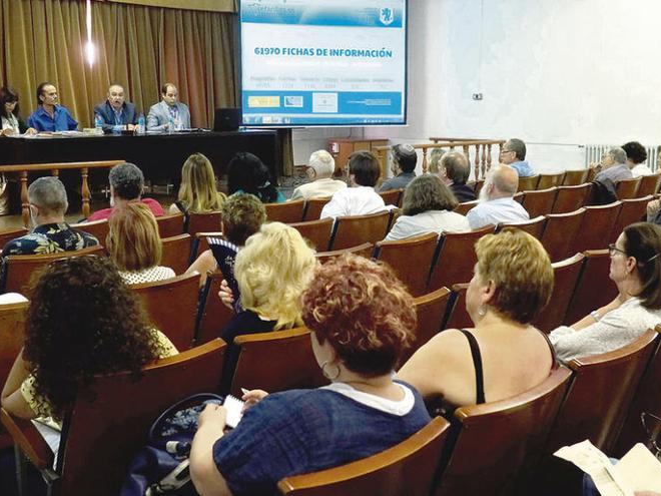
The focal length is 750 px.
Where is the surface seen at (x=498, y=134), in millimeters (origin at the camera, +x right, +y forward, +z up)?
(2375, 10565, 1602)

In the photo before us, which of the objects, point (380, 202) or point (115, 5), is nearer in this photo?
point (380, 202)

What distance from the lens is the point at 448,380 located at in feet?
5.87

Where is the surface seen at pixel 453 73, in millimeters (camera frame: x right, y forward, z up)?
(1833, 11159, 2603)

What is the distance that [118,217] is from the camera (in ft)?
9.73

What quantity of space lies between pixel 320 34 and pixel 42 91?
3807mm

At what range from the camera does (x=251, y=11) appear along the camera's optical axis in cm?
990

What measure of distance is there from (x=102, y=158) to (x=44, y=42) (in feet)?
7.31

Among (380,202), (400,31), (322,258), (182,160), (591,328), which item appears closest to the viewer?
(591,328)

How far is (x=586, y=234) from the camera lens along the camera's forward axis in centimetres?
453

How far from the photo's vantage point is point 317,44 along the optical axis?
10.3 metres

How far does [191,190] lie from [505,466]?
3.44 m

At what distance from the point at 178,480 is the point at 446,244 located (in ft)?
7.61

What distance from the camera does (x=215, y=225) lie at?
4535 millimetres

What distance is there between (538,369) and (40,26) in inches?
356

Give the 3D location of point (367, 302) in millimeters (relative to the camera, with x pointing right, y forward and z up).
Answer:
(73, 1486, -107)

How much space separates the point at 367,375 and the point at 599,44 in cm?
880

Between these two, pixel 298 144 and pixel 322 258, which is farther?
pixel 298 144

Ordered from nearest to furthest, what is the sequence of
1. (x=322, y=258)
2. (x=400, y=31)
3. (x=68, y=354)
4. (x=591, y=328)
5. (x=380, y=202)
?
(x=68, y=354) → (x=591, y=328) → (x=322, y=258) → (x=380, y=202) → (x=400, y=31)

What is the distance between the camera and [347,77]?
34.5 ft

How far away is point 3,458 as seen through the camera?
2488 mm

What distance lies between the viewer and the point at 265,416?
4.42ft

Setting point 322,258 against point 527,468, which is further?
point 322,258
